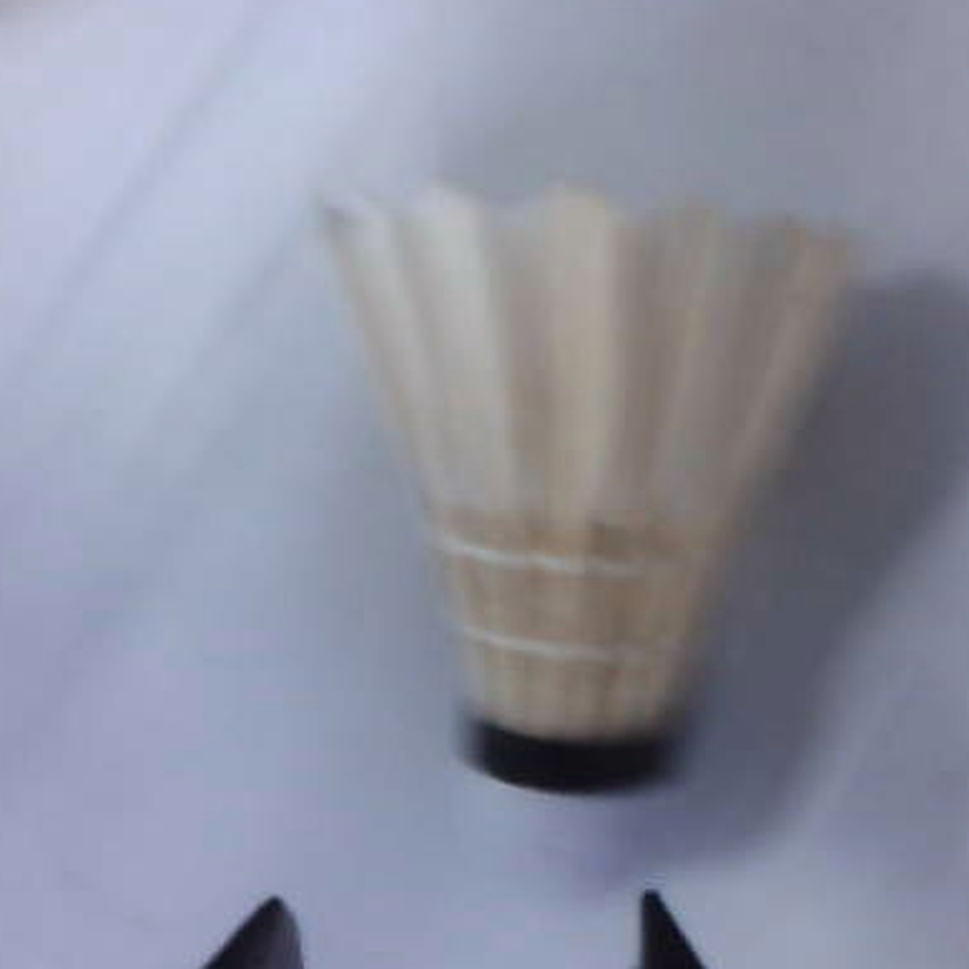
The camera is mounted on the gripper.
> Give the distance from the end effector fingertips to the shuttlecock at (596, 370). [millimeters] Answer in JSON.
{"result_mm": 57}
